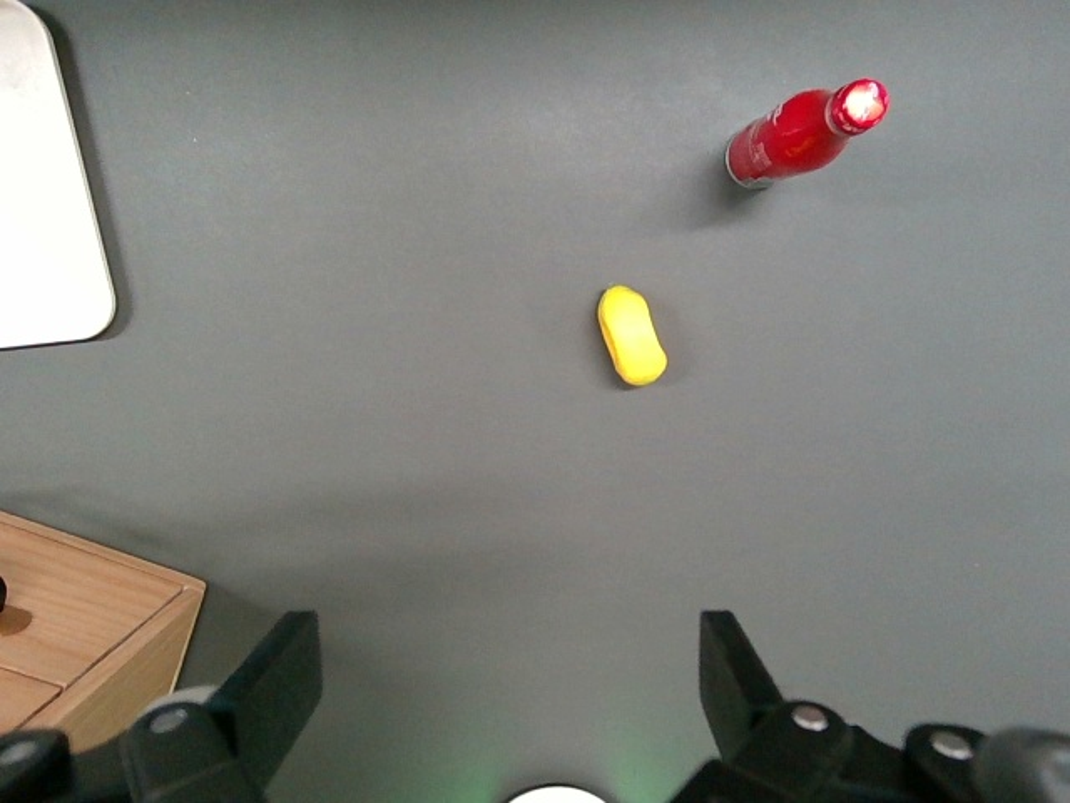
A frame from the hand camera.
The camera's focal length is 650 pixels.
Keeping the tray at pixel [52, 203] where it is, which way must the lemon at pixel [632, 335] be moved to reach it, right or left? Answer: left
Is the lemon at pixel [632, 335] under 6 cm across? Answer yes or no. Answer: yes
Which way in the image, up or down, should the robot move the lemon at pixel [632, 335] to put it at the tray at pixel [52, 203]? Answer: up
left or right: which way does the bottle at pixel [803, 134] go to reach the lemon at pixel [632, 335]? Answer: left
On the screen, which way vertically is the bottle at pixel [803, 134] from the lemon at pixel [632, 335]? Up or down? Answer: up
